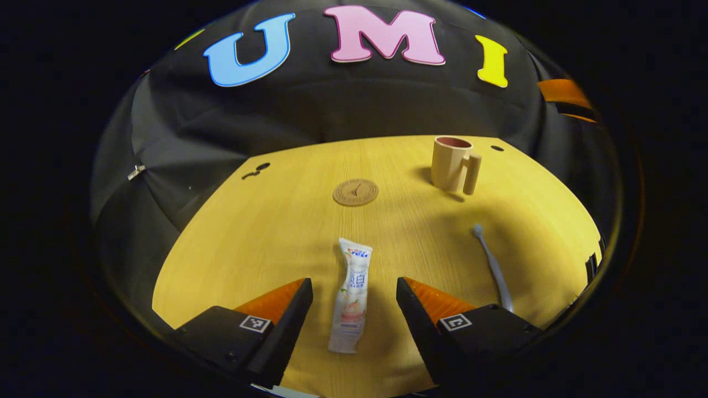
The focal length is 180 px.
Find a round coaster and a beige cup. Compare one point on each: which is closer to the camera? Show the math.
Round coaster: pixel (355, 192), depth ≈ 34.5 cm
Beige cup: pixel (456, 159), depth ≈ 26.3 cm
Depths: 26.3 < 34.5
Closer to the camera: beige cup
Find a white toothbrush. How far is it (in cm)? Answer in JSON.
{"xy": [475, 232], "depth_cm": 22.3}
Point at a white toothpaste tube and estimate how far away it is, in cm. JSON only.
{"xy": [350, 305], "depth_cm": 14.7}
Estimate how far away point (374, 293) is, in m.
0.185
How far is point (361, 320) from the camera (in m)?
0.137
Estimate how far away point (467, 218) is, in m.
0.254
